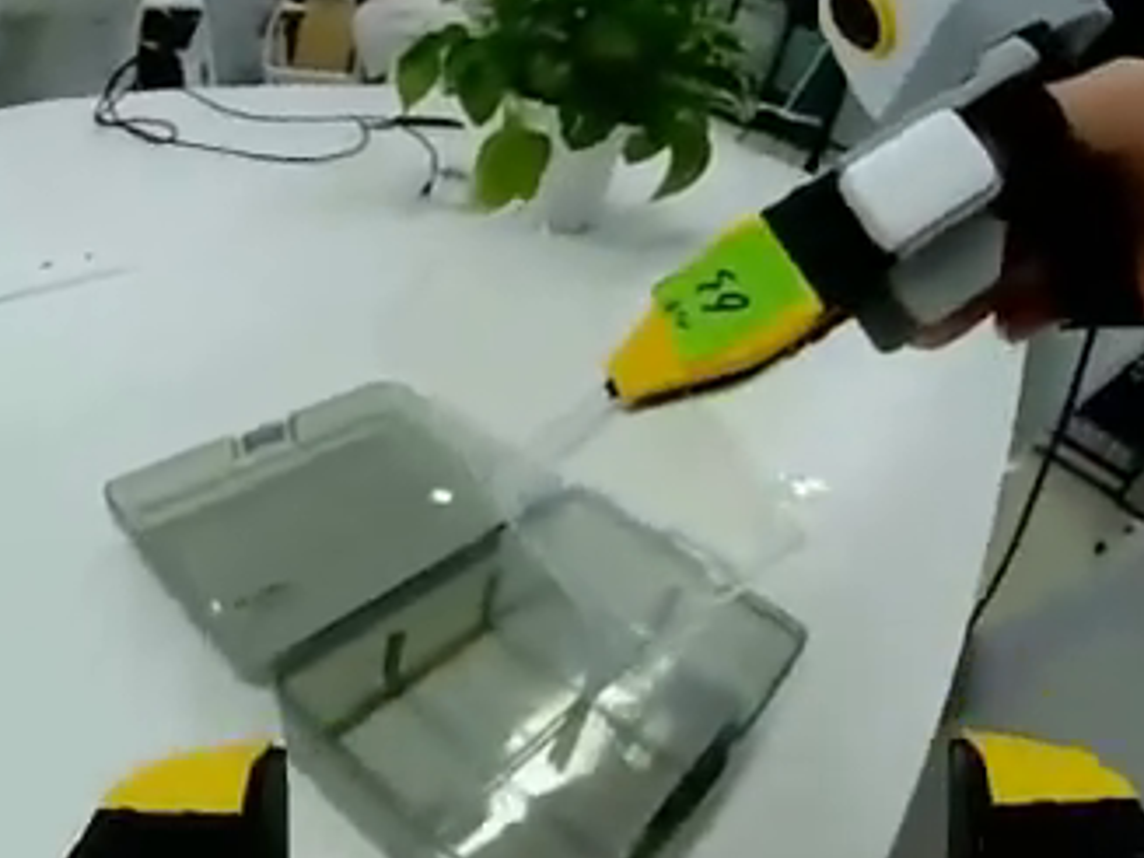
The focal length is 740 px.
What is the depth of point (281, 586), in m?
0.238
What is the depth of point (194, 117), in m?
0.776
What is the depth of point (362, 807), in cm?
20.3
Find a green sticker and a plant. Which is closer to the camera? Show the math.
Green sticker: at (746, 281), depth ≈ 15.2 cm
Plant: at (620, 54), depth ≈ 59.4 cm
Comparison: 15.2 < 59.4
Answer: green sticker
